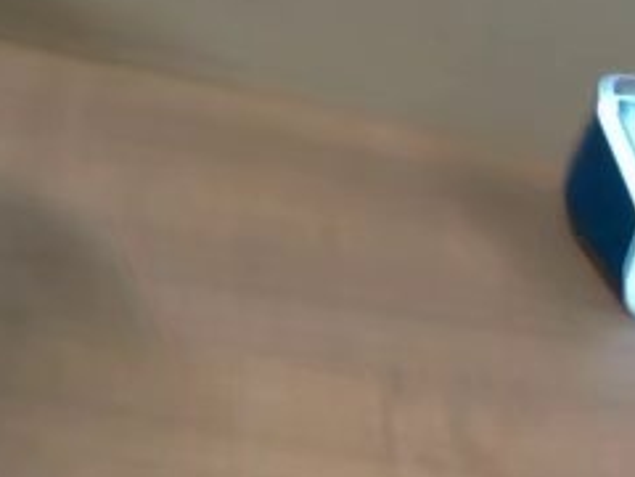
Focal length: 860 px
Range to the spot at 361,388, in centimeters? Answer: That's 39 cm.
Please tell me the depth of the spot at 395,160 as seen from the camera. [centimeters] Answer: 59 cm or so.
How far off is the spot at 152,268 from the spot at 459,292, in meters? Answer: It's about 0.17 m.
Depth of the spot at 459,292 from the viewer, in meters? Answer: Approximately 0.48 m.
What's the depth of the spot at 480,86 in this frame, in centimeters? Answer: Approximately 63 cm.
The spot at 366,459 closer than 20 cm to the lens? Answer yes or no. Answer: no
